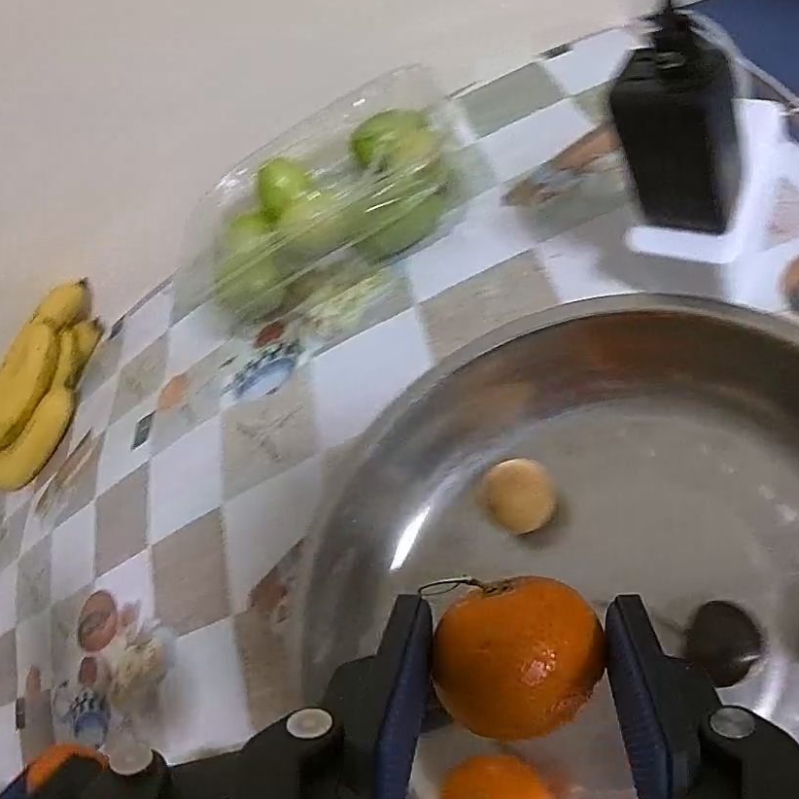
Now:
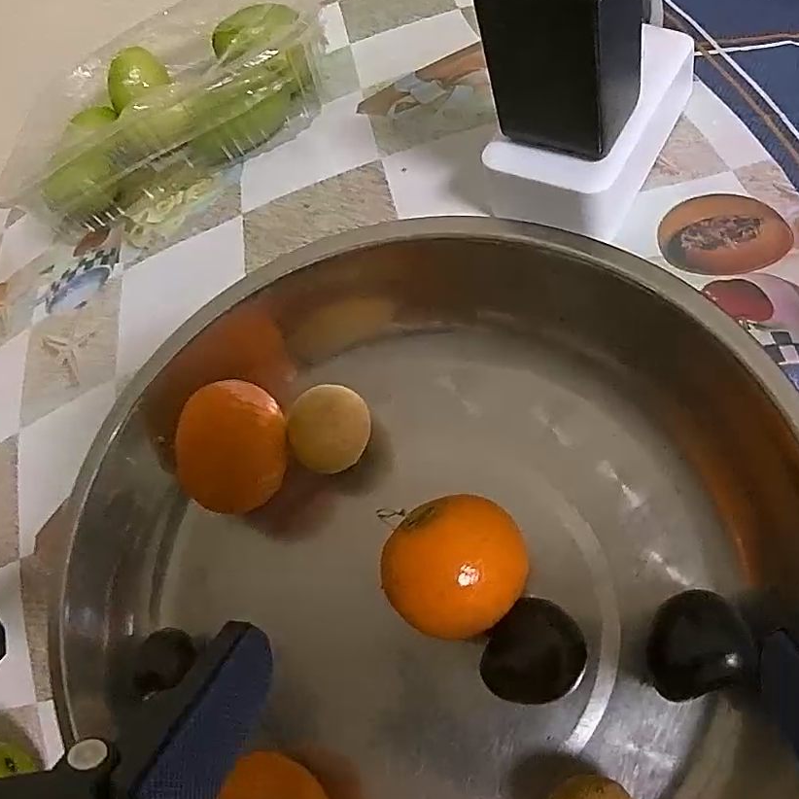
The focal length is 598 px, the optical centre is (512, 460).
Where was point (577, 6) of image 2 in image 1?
[690, 111]
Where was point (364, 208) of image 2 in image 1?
[529, 292]
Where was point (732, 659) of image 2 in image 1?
out of view
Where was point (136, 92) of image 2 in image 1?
[291, 200]
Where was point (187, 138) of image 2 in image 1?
[352, 242]
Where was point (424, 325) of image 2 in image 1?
[601, 388]
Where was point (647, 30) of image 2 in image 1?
[742, 105]
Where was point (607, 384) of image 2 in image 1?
[757, 422]
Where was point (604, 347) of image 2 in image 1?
[751, 392]
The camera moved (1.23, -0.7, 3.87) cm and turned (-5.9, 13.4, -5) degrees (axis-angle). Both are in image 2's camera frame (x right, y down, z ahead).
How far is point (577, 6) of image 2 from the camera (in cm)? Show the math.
In image 1: (690, 111)
Lens distortion: too large to triangulate
Estimated depth ≈ 12.1 cm
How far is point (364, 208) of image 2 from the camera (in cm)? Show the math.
In image 1: (529, 292)
Lens distortion: too large to triangulate
Estimated depth ≈ 21.9 cm
